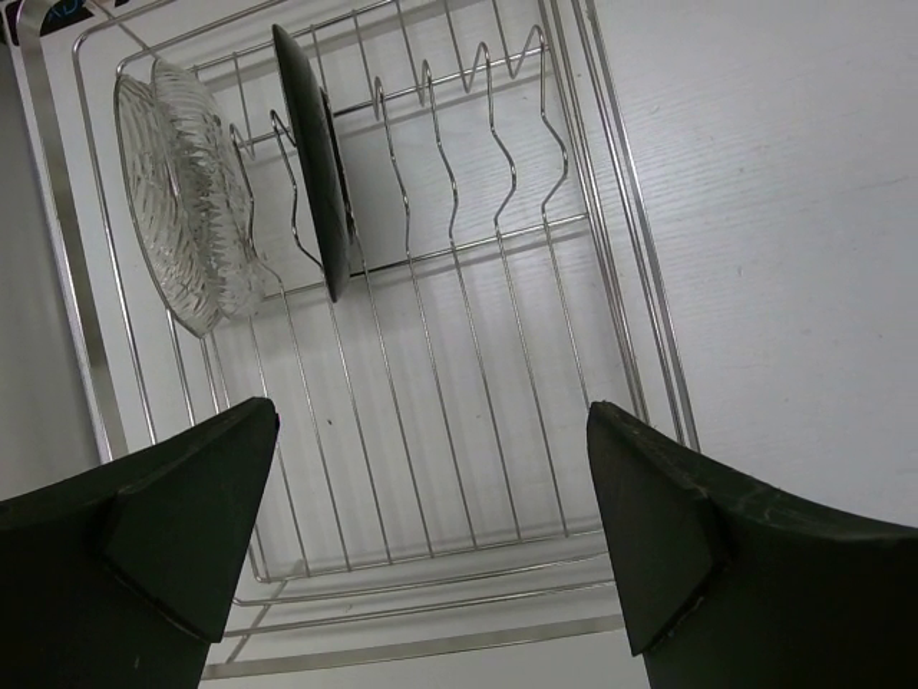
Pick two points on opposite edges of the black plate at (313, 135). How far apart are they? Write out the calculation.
Physical size ≈ 13.1 cm
Opposite edges: (290, 36), (347, 285)
Size in pixels = sqrt((347 - 290)^2 + (285 - 36)^2) = 255 px
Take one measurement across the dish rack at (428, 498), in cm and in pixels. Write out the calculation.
Physical size ≈ 36.1 cm
Opposite edges: (84, 363), (653, 246)
Size in pixels = sqrt((653 - 84)^2 + (363 - 246)^2) = 581 px
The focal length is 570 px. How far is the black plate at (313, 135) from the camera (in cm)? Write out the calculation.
Distance from the camera = focal length * physical size / size in pixels = 570 * 13.1 / 255 = 29.3 cm
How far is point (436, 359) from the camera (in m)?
0.39
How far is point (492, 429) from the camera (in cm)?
38.5
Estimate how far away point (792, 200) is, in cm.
34.6
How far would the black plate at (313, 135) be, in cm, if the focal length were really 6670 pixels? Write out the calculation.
Distance from the camera = focal length * physical size / size in pixels = 6670 * 13.1 / 255 = 342.7 cm
